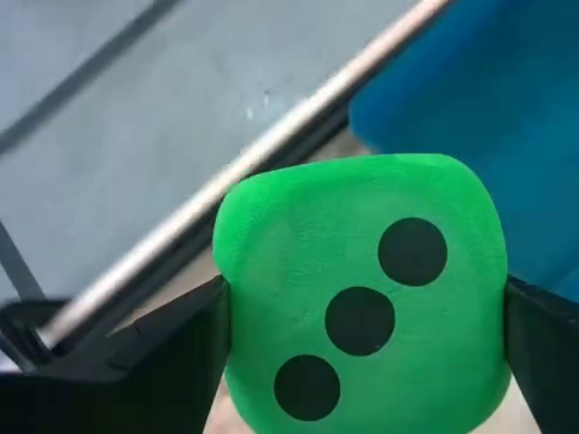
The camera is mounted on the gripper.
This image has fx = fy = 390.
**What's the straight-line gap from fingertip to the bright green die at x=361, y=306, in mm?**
12 mm

